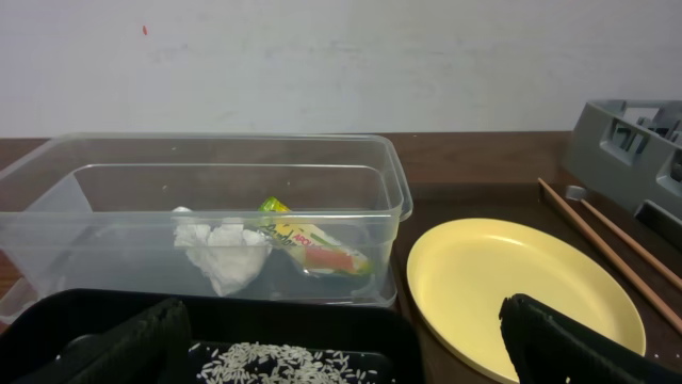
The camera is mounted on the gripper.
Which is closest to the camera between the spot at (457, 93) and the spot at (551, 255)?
spot at (551, 255)
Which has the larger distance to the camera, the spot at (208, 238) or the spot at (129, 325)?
spot at (208, 238)
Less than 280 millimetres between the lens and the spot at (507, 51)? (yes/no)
no
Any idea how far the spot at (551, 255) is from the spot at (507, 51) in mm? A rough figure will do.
379
